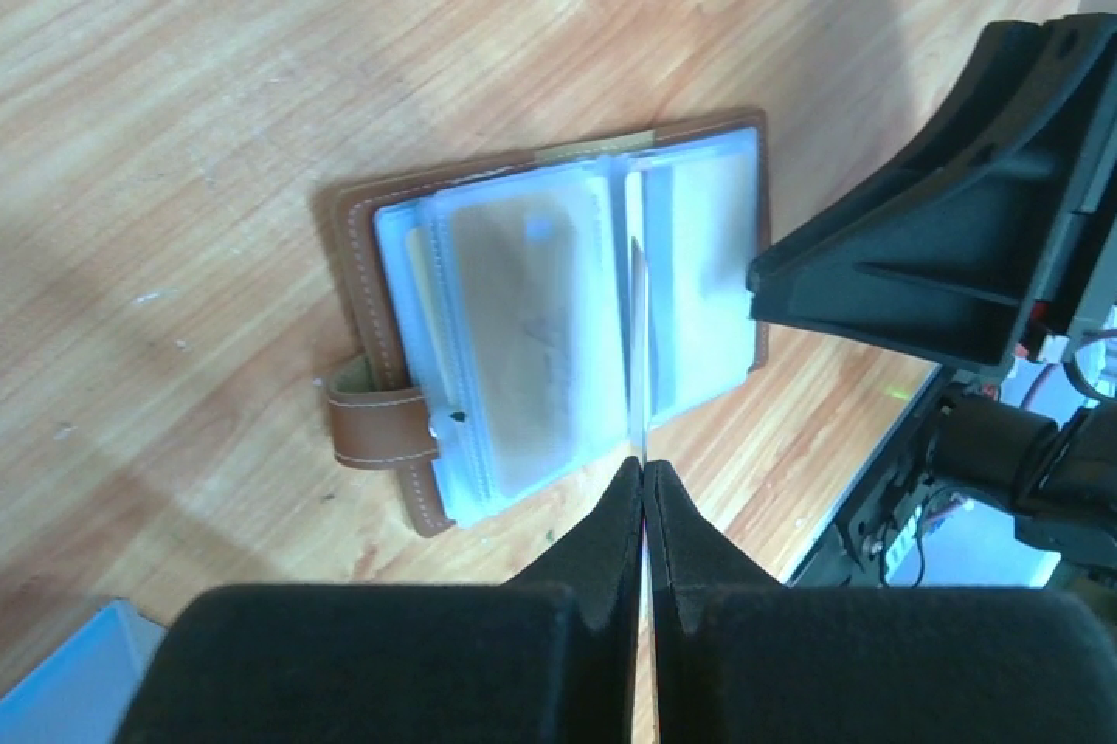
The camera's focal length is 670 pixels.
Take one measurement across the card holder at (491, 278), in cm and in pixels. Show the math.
Real size: about 9.6 cm
Edges: (525, 154), (581, 462)
Apparent size = sqrt((581 - 525)^2 + (462 - 154)^2) = 313 px
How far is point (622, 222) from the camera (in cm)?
20.3
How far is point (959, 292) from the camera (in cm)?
20.6
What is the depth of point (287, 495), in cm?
17.3
